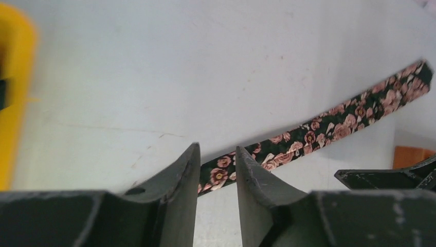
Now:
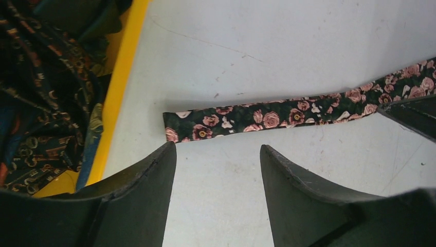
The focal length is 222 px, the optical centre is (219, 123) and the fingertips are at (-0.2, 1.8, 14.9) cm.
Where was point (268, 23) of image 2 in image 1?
[187, 95]
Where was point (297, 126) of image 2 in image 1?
[225, 185]
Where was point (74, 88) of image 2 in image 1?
out of view
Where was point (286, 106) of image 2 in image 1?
[206, 169]
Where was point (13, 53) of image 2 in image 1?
out of view
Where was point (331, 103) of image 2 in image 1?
[252, 150]
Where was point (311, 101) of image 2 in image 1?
[231, 154]
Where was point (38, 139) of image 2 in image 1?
out of view
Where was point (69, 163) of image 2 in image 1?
out of view
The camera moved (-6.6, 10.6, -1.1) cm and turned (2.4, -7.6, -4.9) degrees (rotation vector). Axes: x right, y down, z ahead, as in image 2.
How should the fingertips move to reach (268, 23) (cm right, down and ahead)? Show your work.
Match in image 1: (187, 95)
Lens distortion: small
Without the rotation = (187, 95) rotated by (-2.4, 7.6, 4.9) degrees = (219, 103)
Parallax in y = 103 - 23 = 80 px
Pixels from centre = 103 - 123 = -20 px
Depth = (focal length · move down - pixels from centre · move ahead) / parallax = (222 · 10.6 - (-20) · (-1.1)) / 80 = (2353.2 - 22) / 80 = 2331.2 / 80 = 29.1 cm
Right of the camera = (x - centre x) · depth / focal length = (268 - 219) · 29.1 / 222 = 6.4 cm
Down from the camera = (y - centre y) · depth / focal length = (23 - 123) · 29.1 / 222 = -13.1 cm
From the fingertips = (right, down, depth) - fingertips = (6.4, -13.1, 29.1) - (-0.2, 1.8, 14.9) = (6.6, -14.9, 14.2) cm
If I closed now, would that point be between the fingertips? no
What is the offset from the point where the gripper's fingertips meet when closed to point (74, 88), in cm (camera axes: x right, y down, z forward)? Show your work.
Match in image 1: out of view, so can't triangulate
Depth ≈ 17.4 cm
Right of the camera = (x - centre x) · depth / focal length = (74 - 219) · 17.4 / 222 = -11.4 cm
Down from the camera = (y - centre y) · depth / focal length = (88 - 123) · 17.4 / 222 = -2.7 cm
From the fingertips = (right, down, depth) - fingertips = (-11.4, -2.7, 17.4) - (-0.2, 1.8, 14.9) = (-11.2, -4.5, 2.5) cm
If I closed now, would that point be between the fingertips? no
